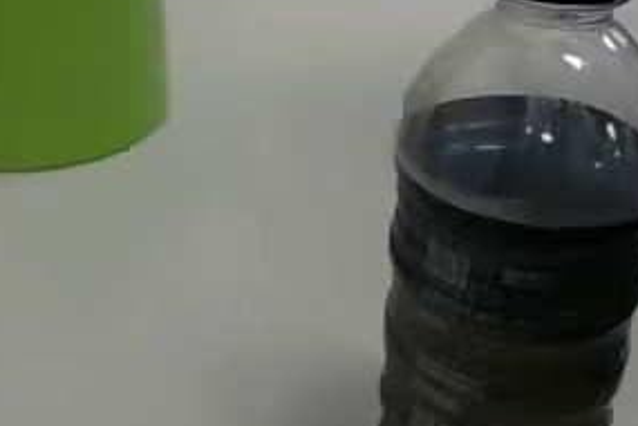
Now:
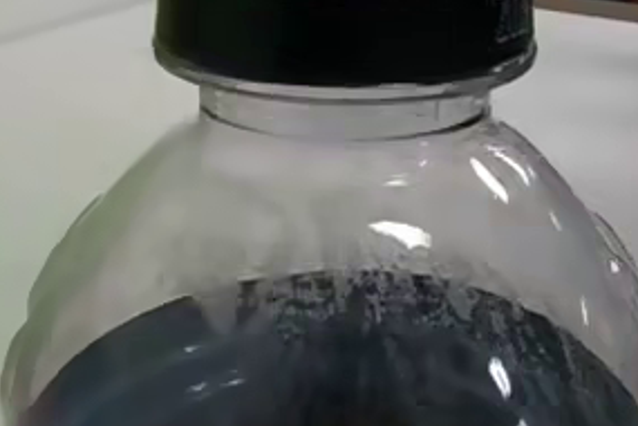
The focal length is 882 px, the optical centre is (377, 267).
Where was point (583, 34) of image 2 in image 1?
out of view
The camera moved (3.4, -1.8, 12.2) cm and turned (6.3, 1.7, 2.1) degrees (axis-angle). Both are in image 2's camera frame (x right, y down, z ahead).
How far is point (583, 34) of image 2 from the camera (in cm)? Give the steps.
Same point in image 1: out of view, so can't triangulate
Depth by eye ≈ 76.8 cm
